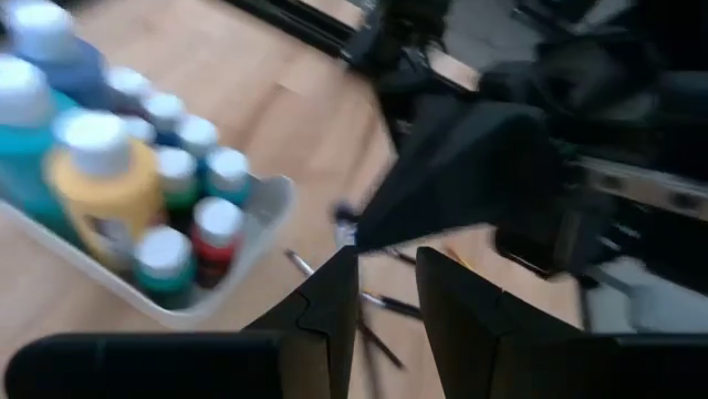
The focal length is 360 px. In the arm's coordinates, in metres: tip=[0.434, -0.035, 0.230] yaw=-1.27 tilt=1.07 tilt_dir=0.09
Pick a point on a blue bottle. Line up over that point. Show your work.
Blue bottle: at (33, 104)
Where the gripper would land: below the picture
Offset right in the picture ≈ -0.158 m
Offset up in the picture ≈ 0.096 m
Picture right, in the arm's axes = (cos(yaw), sin(yaw)) = (cos(-1.27), sin(-1.27)) = (0.296, -0.955)
Picture up, in the arm's axes = (-sin(yaw), cos(yaw)) = (0.955, 0.296)
Move = offset right * picture right + offset up * picture up = -0.158 * (0.296, -0.955) + 0.096 * (0.955, 0.296) = (0.045, 0.179) m
Target = tip + move = (0.434, -0.035) + (0.045, 0.179) = (0.479, 0.144) m
Distance to move = sqrt(0.045^2 + 0.179^2) = 0.185 m
Lined up already (within 0.02 m)? 0.185 >= 0.02, so no
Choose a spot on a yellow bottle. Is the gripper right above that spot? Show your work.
Yellow bottle: at (102, 167)
Where the gripper would land: below the picture
Offset right in the picture ≈ -0.117 m
Offset up in the picture ≈ 0.071 m
Picture right, in the arm's axes = (cos(yaw), sin(yaw)) = (cos(-1.27), sin(-1.27)) = (0.296, -0.955)
Picture up, in the arm's axes = (-sin(yaw), cos(yaw)) = (0.955, 0.296)
Move = offset right * picture right + offset up * picture up = -0.117 * (0.296, -0.955) + 0.071 * (0.955, 0.296) = (0.033, 0.133) m
Target = tip + move = (0.434, -0.035) + (0.033, 0.133) = (0.467, 0.098) m
Distance to move = sqrt(0.033^2 + 0.133^2) = 0.137 m
Lined up (within 0.02 m)? 0.137 >= 0.02, so no
